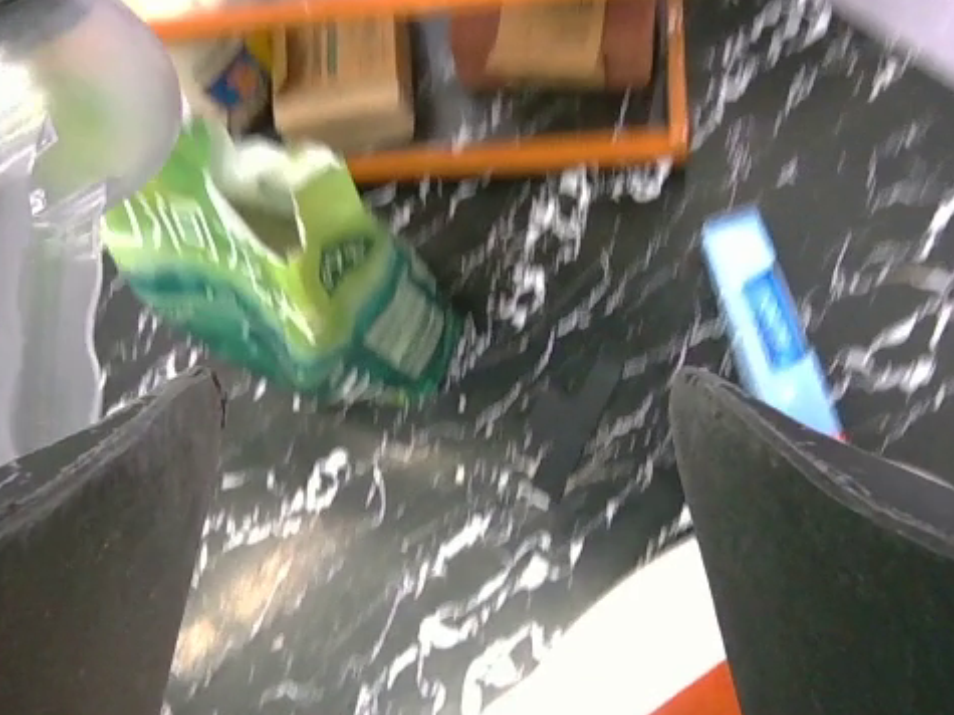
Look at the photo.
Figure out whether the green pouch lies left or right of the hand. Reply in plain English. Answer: Going by the photo, left.
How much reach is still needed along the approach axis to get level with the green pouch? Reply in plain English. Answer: 17.8 centimetres ahead.
